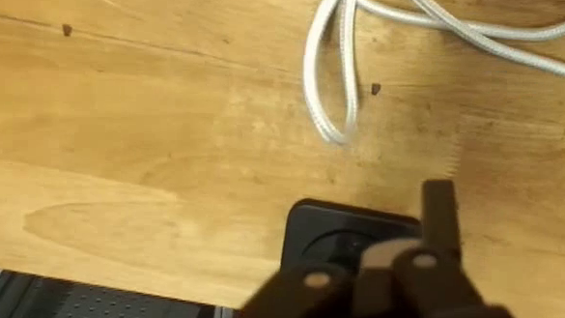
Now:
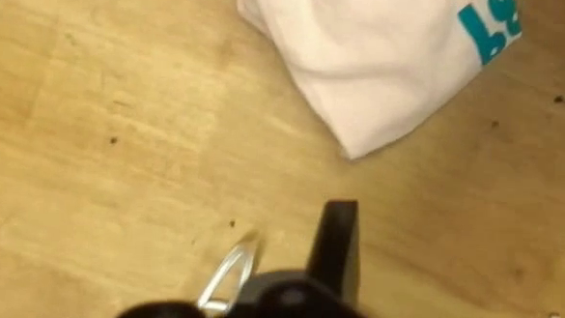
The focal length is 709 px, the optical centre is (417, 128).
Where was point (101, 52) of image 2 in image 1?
out of view
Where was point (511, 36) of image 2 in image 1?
out of view
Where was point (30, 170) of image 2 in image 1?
out of view
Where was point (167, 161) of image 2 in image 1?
out of view
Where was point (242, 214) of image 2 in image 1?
out of view
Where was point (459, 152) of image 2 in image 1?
out of view
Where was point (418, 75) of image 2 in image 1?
out of view
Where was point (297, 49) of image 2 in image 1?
out of view
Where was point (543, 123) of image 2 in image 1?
out of view
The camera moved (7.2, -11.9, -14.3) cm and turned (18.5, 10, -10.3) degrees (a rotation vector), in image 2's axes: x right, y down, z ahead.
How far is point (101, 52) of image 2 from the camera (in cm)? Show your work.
Match in image 1: out of view, so can't triangulate
Depth by eye ≈ 45.3 cm
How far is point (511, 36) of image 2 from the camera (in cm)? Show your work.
Match in image 1: out of view, so can't triangulate
Depth by eye ≈ 45.0 cm
